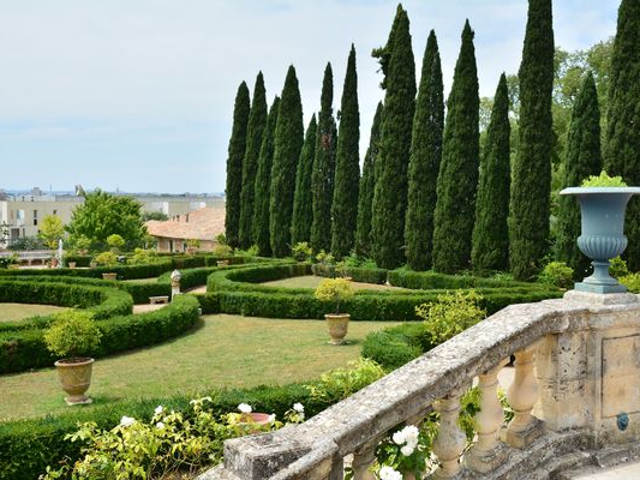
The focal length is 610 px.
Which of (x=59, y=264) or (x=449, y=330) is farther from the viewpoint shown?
(x=59, y=264)

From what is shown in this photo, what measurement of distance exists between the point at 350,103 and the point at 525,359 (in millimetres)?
37803

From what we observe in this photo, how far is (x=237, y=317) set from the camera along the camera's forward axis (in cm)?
2087

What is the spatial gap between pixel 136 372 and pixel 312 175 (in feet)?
101

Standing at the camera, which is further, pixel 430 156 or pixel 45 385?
pixel 430 156

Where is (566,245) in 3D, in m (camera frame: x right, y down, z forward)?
(10.06, 0.22, 24.65)

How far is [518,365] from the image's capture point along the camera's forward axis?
425cm

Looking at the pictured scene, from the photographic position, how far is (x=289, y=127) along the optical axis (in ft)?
149

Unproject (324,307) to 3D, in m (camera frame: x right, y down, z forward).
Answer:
(0.16, 2.22, 19.94)

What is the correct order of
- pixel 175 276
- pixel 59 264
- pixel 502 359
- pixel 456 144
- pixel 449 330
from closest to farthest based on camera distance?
pixel 502 359, pixel 449 330, pixel 175 276, pixel 456 144, pixel 59 264

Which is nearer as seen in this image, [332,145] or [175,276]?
[175,276]

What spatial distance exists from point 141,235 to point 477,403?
200 ft

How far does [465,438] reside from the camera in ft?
12.2

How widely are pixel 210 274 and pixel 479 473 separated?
2583 centimetres

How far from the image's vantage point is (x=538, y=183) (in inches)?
1051

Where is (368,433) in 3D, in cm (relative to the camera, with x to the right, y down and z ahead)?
(26, 106, 333)

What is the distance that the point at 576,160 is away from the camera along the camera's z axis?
2509 centimetres

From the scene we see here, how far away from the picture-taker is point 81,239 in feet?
172

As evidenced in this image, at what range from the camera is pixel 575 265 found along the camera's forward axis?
2441 centimetres

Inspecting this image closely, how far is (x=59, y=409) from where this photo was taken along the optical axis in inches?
412

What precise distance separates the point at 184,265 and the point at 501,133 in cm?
2132

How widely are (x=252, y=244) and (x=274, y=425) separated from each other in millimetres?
44638

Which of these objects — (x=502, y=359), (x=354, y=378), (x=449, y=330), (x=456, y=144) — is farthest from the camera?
(x=456, y=144)
